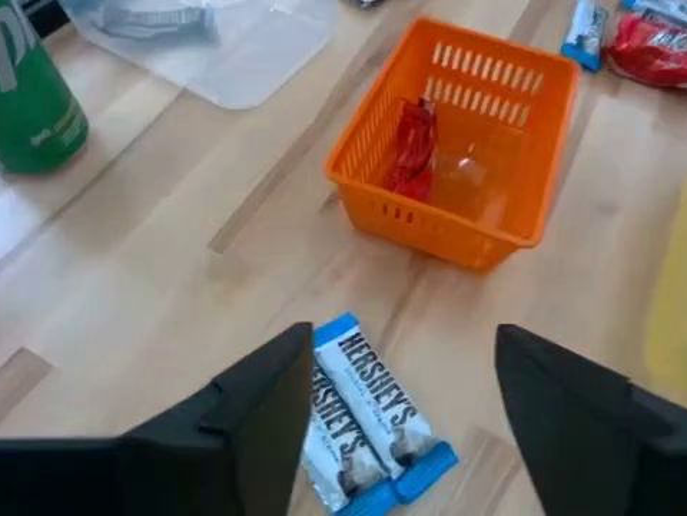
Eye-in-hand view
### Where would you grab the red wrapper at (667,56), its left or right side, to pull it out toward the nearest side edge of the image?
right

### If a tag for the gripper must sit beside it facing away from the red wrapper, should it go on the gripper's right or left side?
left

